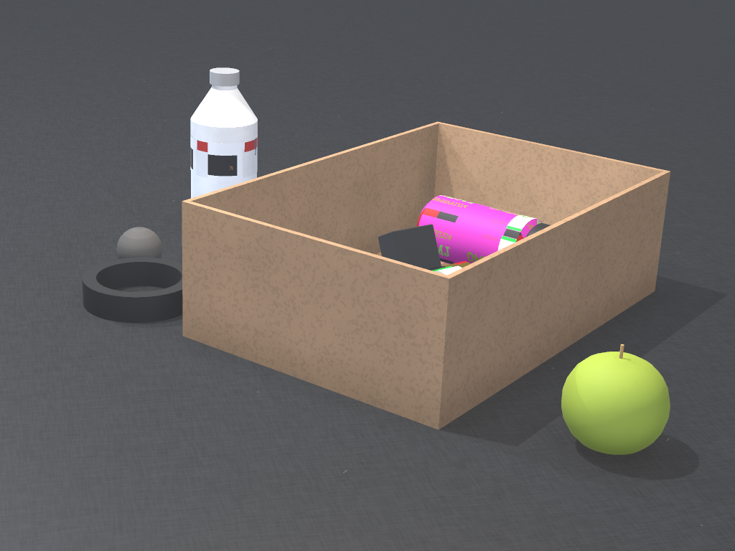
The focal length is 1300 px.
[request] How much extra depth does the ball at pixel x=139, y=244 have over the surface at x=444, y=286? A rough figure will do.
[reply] 29 centimetres
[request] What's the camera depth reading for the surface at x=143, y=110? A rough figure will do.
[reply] 183 centimetres
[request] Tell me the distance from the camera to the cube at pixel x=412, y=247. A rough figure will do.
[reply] 114 centimetres
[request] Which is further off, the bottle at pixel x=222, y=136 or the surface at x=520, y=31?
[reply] the surface at x=520, y=31
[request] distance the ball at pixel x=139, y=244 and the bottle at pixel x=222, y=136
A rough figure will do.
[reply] 16 centimetres
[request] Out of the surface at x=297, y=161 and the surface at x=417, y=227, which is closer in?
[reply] the surface at x=417, y=227
